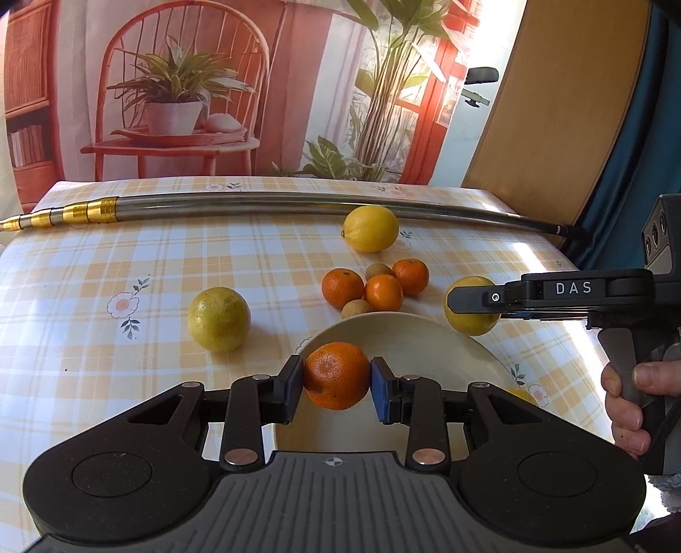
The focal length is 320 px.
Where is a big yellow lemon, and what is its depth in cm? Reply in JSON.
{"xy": [370, 227], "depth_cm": 33.1}
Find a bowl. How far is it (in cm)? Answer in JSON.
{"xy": [412, 344], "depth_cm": 25.7}
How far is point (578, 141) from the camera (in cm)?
51.3
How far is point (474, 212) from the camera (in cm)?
47.6
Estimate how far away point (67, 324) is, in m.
0.198
